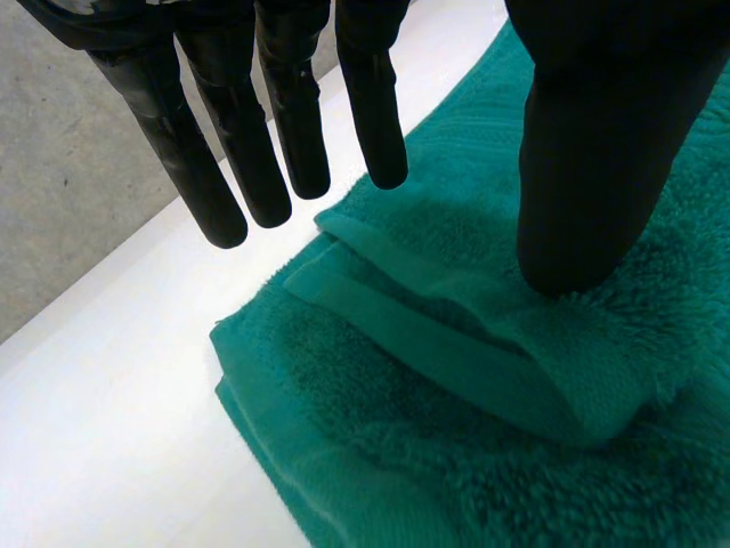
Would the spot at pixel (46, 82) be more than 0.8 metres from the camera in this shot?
no
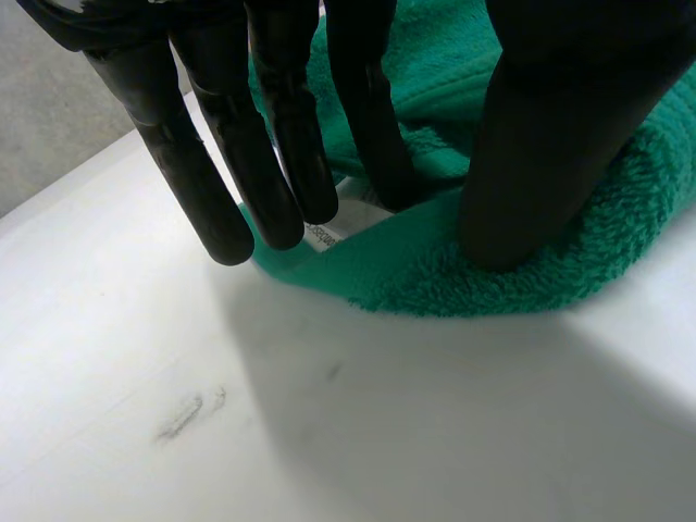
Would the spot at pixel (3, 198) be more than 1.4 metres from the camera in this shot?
no
